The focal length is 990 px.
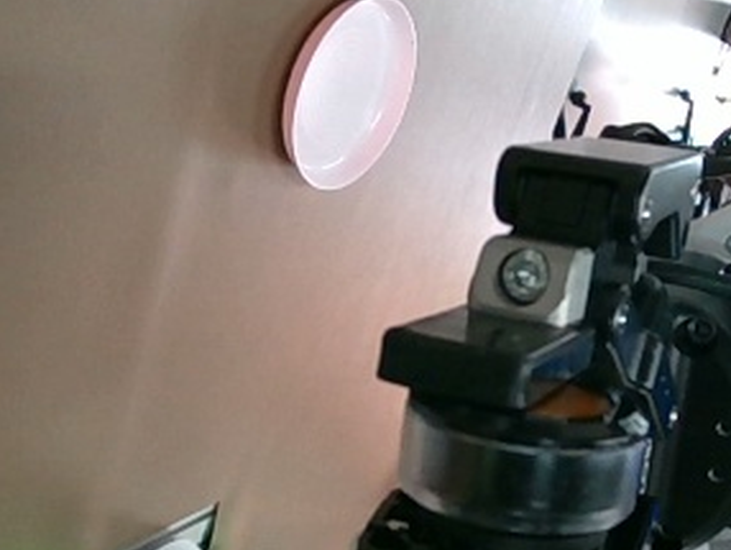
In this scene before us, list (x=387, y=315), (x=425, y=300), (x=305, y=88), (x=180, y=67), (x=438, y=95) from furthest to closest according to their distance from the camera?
1. (x=425, y=300)
2. (x=387, y=315)
3. (x=438, y=95)
4. (x=305, y=88)
5. (x=180, y=67)

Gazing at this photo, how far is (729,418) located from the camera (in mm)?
230

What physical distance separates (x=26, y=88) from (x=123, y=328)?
9.30 inches

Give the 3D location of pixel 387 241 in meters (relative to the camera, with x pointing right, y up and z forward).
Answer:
(0.028, 0.038, 1.162)

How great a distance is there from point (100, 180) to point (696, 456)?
579 mm

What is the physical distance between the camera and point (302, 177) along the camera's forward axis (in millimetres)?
926

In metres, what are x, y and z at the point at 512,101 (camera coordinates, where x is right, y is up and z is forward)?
(0.194, 0.227, 1.299)

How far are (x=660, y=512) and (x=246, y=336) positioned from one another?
77.8 cm

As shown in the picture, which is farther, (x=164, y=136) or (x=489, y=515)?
(x=164, y=136)

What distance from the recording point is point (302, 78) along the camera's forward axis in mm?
871

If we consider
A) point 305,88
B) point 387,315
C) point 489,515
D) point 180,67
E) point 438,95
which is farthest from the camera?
point 387,315

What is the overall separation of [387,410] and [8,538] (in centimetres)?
65.2

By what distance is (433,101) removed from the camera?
3.635ft

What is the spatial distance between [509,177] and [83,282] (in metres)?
0.628

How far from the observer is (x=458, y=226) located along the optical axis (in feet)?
4.349

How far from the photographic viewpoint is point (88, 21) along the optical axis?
66.8 cm

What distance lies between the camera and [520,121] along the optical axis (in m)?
1.356

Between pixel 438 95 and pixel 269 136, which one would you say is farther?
pixel 438 95

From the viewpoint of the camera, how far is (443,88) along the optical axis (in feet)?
3.665

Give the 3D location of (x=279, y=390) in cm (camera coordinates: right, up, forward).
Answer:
(-8.9, -12.5, 109.6)

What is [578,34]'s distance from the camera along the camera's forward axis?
4.574 ft

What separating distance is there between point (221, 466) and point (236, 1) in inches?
19.46
